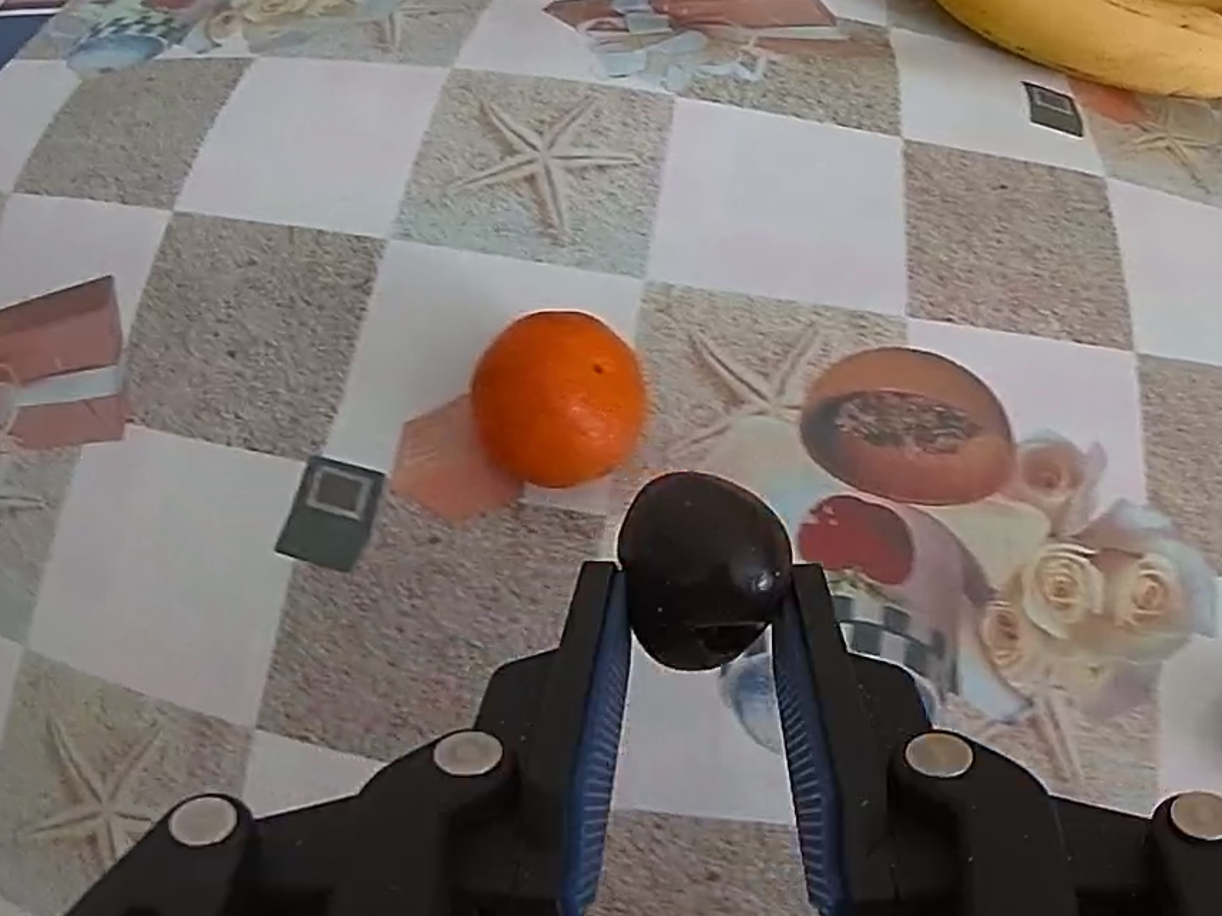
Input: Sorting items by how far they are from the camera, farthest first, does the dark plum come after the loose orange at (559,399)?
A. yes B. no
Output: A.
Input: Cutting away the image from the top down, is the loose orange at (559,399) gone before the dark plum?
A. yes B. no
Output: A.
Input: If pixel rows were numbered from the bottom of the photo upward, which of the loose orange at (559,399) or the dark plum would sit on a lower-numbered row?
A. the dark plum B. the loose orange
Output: A.
